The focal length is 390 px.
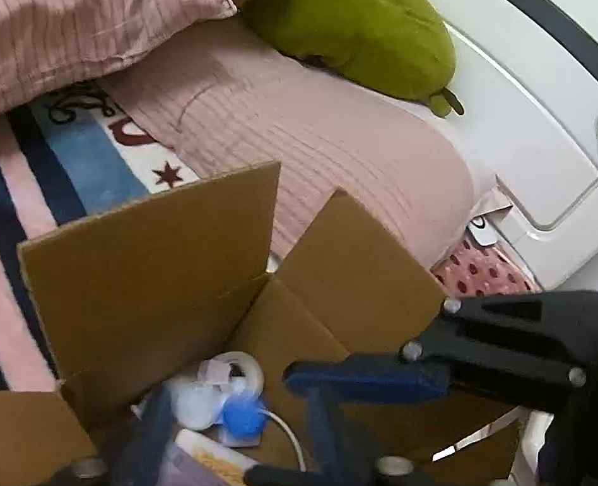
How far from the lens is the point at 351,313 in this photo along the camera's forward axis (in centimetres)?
20.8

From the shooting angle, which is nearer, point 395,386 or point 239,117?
point 395,386

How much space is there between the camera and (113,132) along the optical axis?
15.84 inches

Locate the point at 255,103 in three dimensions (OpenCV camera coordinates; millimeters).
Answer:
(-45, -159, 419)

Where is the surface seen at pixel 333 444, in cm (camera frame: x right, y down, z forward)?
(1.1, 5.3, 9.4)

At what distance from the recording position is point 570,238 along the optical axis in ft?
1.75

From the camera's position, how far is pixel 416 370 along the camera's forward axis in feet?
0.41

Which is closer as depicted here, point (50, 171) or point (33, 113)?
point (50, 171)

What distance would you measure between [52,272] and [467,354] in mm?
148

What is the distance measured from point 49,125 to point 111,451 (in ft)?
1.40

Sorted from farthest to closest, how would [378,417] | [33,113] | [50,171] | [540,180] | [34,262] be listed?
1. [540,180]
2. [33,113]
3. [50,171]
4. [378,417]
5. [34,262]

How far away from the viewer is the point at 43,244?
0.345 ft

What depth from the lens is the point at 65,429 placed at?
11.4 centimetres

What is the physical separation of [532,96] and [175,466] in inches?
26.65

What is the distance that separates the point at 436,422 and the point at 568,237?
52.7 centimetres

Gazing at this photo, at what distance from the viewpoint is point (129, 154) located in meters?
0.39

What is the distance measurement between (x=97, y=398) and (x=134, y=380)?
0.090ft

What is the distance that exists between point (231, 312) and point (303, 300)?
47mm

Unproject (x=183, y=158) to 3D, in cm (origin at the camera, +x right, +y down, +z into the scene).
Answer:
(-12.6, -9.7, 41.3)

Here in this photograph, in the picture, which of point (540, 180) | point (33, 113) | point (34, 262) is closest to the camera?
point (34, 262)

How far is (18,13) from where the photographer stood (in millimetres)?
239

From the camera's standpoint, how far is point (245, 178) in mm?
178

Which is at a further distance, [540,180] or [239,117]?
[540,180]
